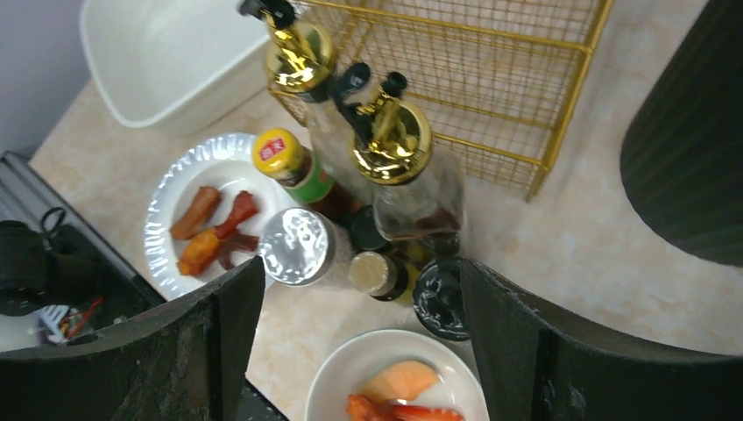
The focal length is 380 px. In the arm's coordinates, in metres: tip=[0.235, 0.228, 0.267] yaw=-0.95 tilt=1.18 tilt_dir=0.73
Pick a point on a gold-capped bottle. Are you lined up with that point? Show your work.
Gold-capped bottle: pixel (393, 145)
Spot straight below the gripper: (414, 295)
Error right in the picture ≈ 0.016 m, ignoring height (the point only appears left of the landing spot because of the viewpoint)
Error up in the picture ≈ 0.043 m
Picture right, in the arm's axes = (cos(yaw), sin(yaw)) = (cos(-0.95), sin(-0.95)) = (0.582, -0.813)
Picture up, in the arm's axes = (-sin(yaw), cos(yaw)) = (0.813, 0.582)
Move = error right × picture right + error up × picture up = 0.016 × (0.582, -0.813) + 0.043 × (0.813, 0.582) = (0.044, 0.012) m
Goal = tip + move = (0.235, 0.228) + (0.044, 0.012) = (0.279, 0.240) m
Length of the move = √(0.044² + 0.012²) = 0.046 m
Lined up (within 0.02 m)? 0.046 ≥ 0.02, so no
